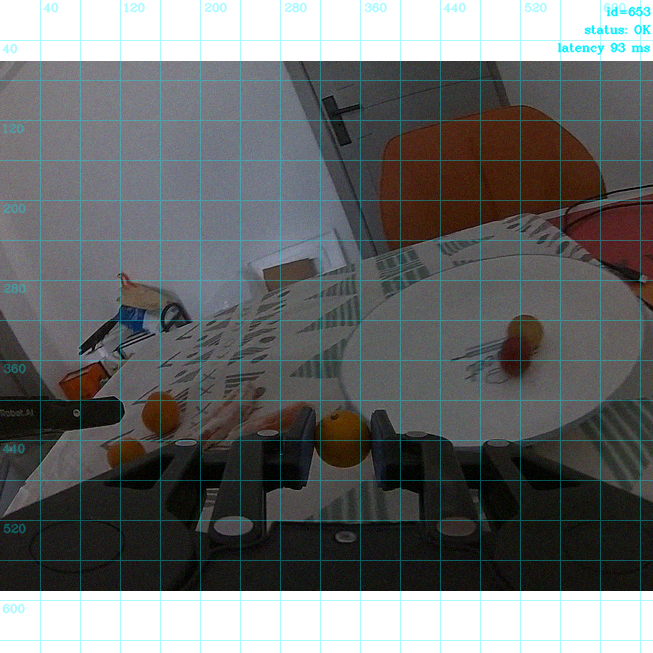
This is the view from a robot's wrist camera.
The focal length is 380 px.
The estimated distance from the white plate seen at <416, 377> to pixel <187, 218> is 1.803 m.
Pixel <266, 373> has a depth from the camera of 0.363 m.
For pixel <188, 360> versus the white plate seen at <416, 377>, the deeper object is pixel <188, 360>.
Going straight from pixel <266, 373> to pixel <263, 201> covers 1.517 m.
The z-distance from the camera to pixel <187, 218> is 1.785 m.
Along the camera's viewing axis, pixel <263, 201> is 1.719 m out.
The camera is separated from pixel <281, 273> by 1.834 m.
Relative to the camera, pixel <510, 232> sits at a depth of 0.438 m.
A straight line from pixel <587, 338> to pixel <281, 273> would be 1.692 m long.
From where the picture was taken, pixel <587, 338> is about 0.209 m away.
